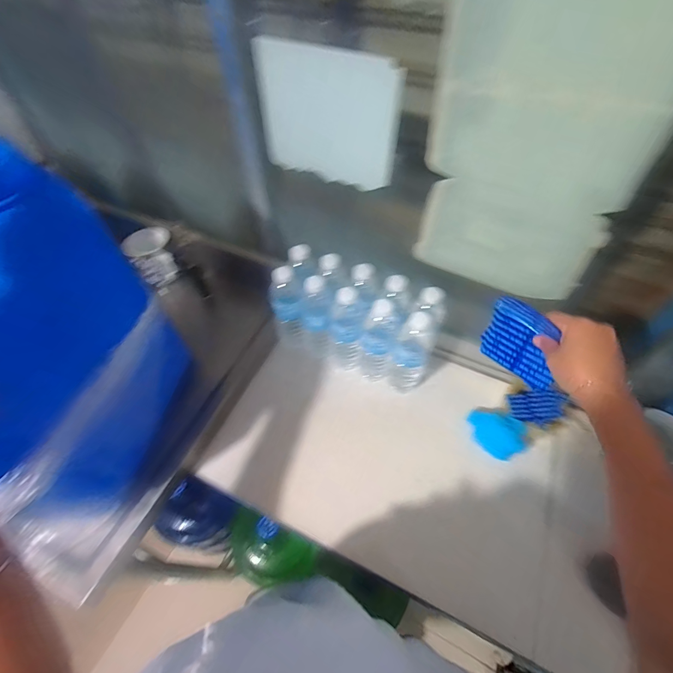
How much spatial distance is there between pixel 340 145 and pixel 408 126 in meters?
0.106

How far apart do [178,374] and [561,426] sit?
726mm

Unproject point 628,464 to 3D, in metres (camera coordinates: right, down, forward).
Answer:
(0.267, 0.117, 0.316)

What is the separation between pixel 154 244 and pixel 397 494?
0.759 metres

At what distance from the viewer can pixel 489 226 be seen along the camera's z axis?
0.494 meters

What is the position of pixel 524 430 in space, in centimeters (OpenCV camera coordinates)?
(33.2, 16.6, 61.0)

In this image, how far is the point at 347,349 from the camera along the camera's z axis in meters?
0.684

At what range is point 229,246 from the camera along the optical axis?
74.6cm

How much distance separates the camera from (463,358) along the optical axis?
2.299ft

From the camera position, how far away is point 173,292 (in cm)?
86.8

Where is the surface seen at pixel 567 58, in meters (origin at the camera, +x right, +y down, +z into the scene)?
(0.231, -0.277, 0.345)

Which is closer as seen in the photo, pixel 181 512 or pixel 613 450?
pixel 613 450

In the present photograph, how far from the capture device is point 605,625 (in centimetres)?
45.4

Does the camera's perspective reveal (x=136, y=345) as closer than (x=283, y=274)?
Yes

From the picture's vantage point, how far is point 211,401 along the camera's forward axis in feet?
2.161

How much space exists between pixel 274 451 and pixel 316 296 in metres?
0.300

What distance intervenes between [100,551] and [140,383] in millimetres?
253

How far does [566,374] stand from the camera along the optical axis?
0.367 metres

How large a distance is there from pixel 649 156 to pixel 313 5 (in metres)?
0.601

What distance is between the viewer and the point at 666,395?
0.565m

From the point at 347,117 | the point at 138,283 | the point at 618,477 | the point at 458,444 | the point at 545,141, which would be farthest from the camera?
the point at 458,444

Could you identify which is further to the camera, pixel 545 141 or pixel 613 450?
pixel 545 141

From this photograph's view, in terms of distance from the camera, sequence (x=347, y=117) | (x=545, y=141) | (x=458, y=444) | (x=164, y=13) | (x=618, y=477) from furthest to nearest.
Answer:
(x=164, y=13), (x=458, y=444), (x=347, y=117), (x=545, y=141), (x=618, y=477)
